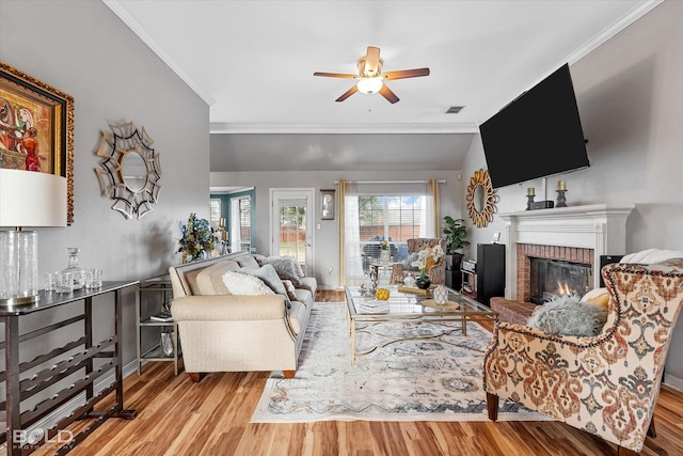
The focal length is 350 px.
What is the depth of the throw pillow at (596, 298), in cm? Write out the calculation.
Edge pixels: (581, 298), (609, 298)
Actual size: about 16.5 cm
Size in pixels = 609 - 581 = 28 px
Distance from the camera = focal length * actual size / size in pixels = 350 * 16.5 / 28 = 206.2 cm
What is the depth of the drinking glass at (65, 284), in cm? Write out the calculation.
Edge pixels: (62, 271), (62, 293)
Actual size: about 12.2 cm
Size in pixels = 293 - 271 = 22 px
Distance from the camera = focal length * actual size / size in pixels = 350 * 12.2 / 22 = 194.1 cm
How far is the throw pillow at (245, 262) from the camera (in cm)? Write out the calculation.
Edge pixels: (235, 260), (258, 262)
Actual size: about 26.7 cm
Size in pixels = sqrt((258 - 235)^2 + (262 - 260)^2) = 23 px
Distance from the camera = focal length * actual size / size in pixels = 350 * 26.7 / 23 = 406.3 cm
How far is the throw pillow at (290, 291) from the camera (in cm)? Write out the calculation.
Edge pixels: (286, 279), (295, 301)
Actual size: about 24.4 cm
Size in pixels = sqrt((295 - 286)^2 + (301 - 279)^2) = 24 px
Distance from the camera = focal length * actual size / size in pixels = 350 * 24.4 / 24 = 355.8 cm
